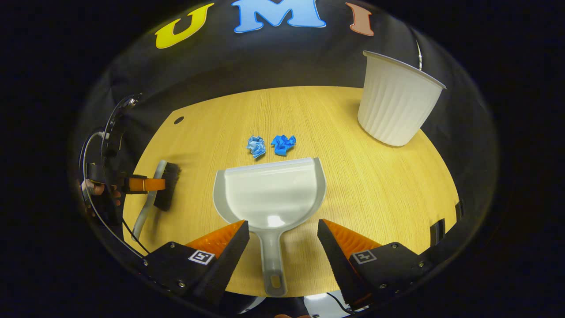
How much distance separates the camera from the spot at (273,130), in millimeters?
It's about 374 mm away.
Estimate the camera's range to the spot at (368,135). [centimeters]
I'd estimate 33.6 cm.
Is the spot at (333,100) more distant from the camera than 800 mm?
no
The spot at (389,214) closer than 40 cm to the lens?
yes
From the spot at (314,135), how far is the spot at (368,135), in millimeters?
Close to 157 mm.
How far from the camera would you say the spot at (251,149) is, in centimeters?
Estimated at 30.8 cm.
